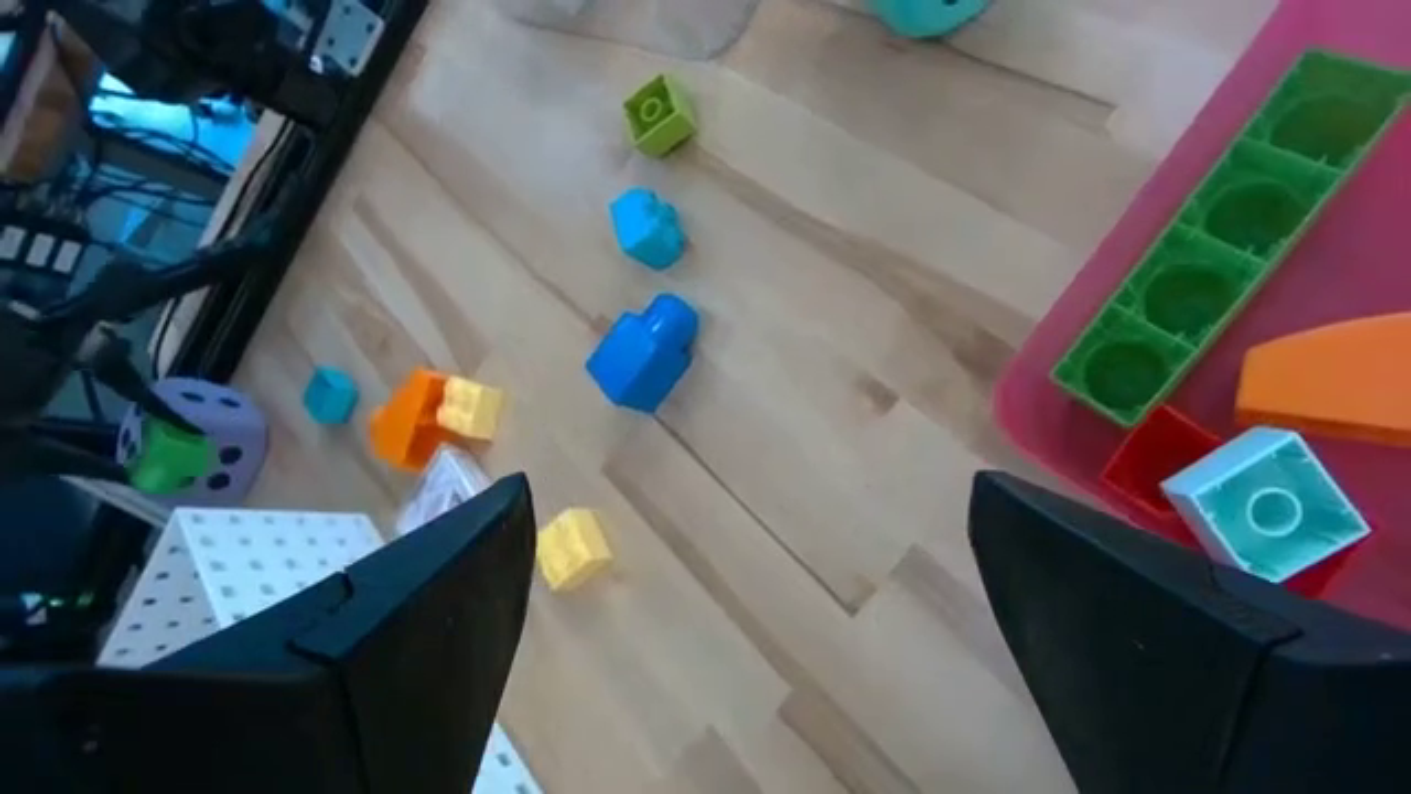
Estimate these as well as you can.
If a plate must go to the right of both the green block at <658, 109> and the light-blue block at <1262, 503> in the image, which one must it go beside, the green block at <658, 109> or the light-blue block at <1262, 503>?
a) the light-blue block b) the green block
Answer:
a)
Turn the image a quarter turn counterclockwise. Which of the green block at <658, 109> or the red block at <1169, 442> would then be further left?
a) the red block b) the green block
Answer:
b)
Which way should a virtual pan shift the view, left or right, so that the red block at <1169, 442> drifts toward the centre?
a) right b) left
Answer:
a)
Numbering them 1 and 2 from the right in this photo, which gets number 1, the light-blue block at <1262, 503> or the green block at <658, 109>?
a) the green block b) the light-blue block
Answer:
b)
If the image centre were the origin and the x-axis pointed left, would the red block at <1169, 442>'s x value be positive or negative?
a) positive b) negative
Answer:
b)
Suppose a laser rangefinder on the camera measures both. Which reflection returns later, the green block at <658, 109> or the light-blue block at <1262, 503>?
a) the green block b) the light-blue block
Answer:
a)
